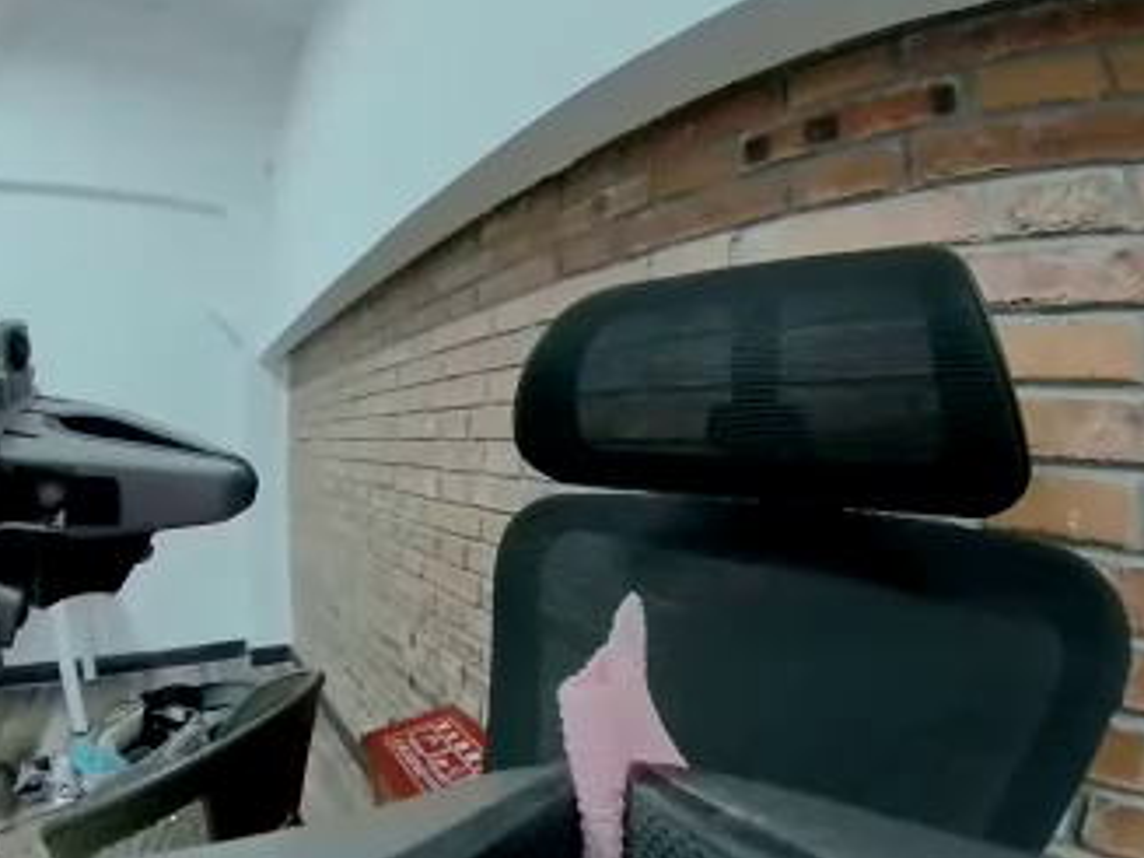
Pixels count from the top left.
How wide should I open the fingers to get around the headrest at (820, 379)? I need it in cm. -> 17.3
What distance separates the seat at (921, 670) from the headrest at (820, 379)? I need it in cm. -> 22.3
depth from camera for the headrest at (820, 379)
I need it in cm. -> 33.3
